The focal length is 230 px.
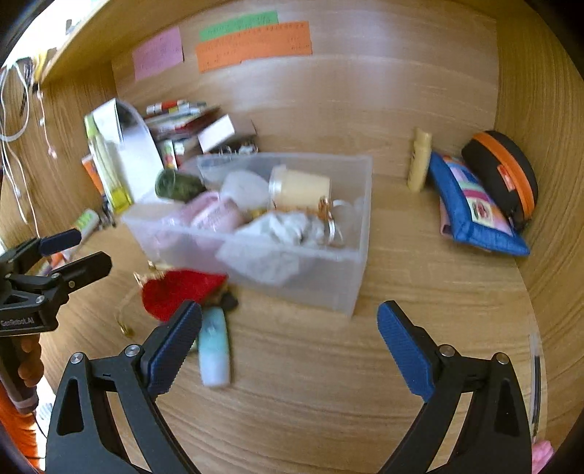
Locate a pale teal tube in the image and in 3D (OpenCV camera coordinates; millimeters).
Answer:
(215,350), at (-57, 85, 156)

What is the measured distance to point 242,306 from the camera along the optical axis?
0.659 feet

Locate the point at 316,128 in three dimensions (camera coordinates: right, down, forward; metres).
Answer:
(0.047, -0.189, 0.341)

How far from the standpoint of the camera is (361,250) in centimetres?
13.2

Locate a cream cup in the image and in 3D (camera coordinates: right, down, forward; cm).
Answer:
(301, 184), at (1.4, -6.1, 23.6)

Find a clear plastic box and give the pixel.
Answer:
(339, 288)

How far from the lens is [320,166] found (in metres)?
0.260

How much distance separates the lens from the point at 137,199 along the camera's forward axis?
1.260 feet

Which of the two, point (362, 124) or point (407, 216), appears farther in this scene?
point (362, 124)

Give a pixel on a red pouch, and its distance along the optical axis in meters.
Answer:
(175,295), 0.178 meters

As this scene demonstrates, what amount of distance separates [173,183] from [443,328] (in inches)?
12.73

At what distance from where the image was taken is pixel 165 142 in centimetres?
30.3

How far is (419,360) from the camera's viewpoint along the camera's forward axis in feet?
0.201

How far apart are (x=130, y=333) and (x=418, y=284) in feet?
0.980

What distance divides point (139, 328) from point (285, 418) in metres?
0.165

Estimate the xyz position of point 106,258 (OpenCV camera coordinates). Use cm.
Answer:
(-13.1, 1.2, 12.3)

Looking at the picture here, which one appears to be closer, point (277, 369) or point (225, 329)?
point (277, 369)

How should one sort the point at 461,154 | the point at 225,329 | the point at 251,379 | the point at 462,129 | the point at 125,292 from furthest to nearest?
the point at 461,154, the point at 462,129, the point at 125,292, the point at 225,329, the point at 251,379

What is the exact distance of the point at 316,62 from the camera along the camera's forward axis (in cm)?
26.3

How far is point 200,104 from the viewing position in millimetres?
336

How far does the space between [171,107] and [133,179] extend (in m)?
0.158
